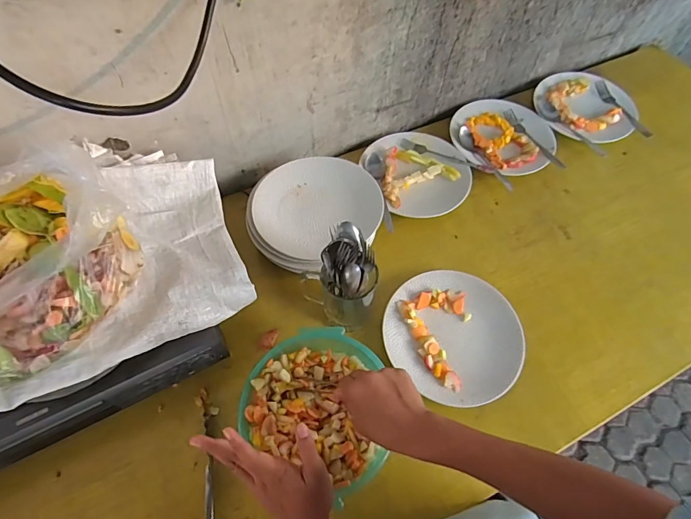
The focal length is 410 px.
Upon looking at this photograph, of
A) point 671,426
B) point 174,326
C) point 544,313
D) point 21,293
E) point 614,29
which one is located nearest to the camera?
point 21,293

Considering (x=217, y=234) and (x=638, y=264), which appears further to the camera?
(x=638, y=264)

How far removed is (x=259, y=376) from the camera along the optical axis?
527mm

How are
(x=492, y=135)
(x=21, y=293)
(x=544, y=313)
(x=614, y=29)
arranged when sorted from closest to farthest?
(x=21, y=293) < (x=544, y=313) < (x=492, y=135) < (x=614, y=29)

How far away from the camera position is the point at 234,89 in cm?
59.1

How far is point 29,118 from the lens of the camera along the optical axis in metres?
0.496

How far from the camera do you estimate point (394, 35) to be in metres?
0.648

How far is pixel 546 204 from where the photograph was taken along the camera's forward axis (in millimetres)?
766

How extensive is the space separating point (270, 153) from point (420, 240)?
0.994ft

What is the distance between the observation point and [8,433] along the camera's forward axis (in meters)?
0.470

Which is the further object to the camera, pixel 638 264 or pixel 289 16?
pixel 638 264

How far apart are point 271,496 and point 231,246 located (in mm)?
310

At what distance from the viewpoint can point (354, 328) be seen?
0.624 m

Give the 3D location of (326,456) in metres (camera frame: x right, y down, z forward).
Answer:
(-0.023, 0.234, 0.493)

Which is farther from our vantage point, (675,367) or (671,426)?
(671,426)

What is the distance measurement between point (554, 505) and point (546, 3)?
0.800 meters

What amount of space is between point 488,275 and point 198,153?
50.5cm

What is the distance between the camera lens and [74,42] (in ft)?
1.473

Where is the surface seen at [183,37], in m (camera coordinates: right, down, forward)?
(-0.196, -0.268, 0.501)

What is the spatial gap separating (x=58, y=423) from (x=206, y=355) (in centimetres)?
17.9

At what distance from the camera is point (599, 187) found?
30.55 inches

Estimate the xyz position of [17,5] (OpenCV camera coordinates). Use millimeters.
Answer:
(-316, -245, 399)

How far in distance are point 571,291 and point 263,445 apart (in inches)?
20.62
